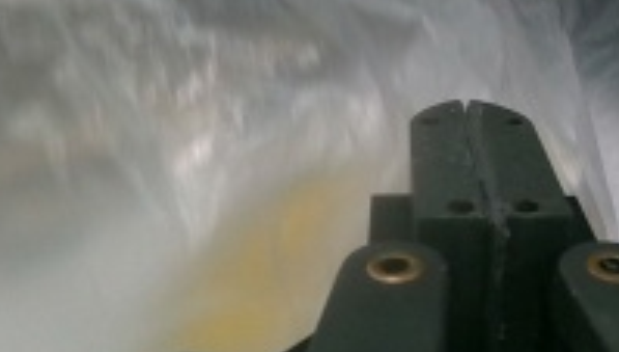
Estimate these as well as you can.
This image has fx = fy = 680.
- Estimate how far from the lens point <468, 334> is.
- Around 80 mm.
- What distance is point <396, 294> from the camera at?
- Maybe 68 mm.
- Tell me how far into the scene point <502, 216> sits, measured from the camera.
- 79 mm or so.
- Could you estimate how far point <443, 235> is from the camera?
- Estimated at 80 mm.
